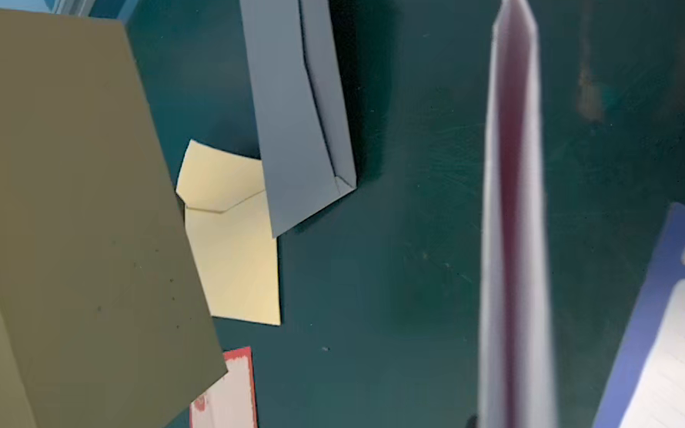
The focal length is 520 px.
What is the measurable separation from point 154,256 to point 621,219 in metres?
0.238

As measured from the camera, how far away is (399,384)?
33.0 centimetres

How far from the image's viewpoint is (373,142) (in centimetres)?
34.4

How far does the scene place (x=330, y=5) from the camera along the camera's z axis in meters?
0.383

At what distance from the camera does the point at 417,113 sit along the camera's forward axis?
0.306 metres

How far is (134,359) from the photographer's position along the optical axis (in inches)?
11.63

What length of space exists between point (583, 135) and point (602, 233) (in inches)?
1.62

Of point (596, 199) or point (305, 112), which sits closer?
point (596, 199)

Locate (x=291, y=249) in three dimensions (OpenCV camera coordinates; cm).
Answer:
(-3.5, 2.3, 44.0)

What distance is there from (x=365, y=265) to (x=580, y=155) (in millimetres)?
175

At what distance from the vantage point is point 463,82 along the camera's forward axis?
10.70 inches

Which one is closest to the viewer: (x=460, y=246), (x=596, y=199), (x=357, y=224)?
(x=596, y=199)

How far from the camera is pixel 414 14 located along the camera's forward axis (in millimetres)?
304

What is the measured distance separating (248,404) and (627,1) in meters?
0.441

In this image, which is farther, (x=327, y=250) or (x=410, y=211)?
(x=327, y=250)

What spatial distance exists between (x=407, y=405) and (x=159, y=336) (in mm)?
140

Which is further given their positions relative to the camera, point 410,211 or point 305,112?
point 305,112

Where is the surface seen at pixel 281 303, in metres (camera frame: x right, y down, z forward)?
(-0.043, 0.065, 0.457)

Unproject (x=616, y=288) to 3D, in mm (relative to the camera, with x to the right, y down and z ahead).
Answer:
(115, 30, 202)

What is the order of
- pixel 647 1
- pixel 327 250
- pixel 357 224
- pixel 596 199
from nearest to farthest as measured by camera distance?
pixel 647 1, pixel 596 199, pixel 357 224, pixel 327 250

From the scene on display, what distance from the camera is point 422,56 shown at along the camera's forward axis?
0.300 metres

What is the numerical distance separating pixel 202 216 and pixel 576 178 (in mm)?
454

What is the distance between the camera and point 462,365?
28.3 cm
